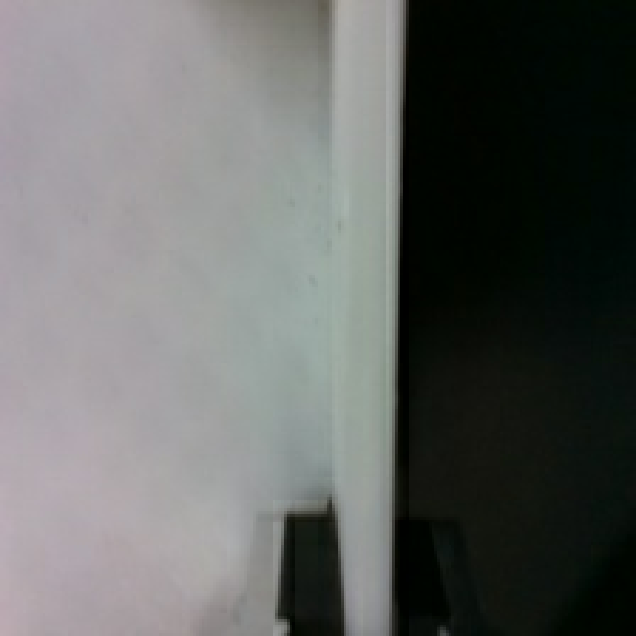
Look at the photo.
In the actual world, the spot at [415, 450] is how far from the spot at [597, 398]? No need to be exact. Answer: I'd say 0.04 metres.
Work out how far the spot at [552, 390] is from the camera's viewpoint. No need to be exact. Answer: The depth is 0.10 metres.
Which has the larger distance to the camera, the spot at [580, 586] or the spot at [532, 109]? Answer: My answer is the spot at [580, 586].
What's the distance to the spot at [529, 100] from the camera position? No need to be exact. Answer: Around 0.09 metres.
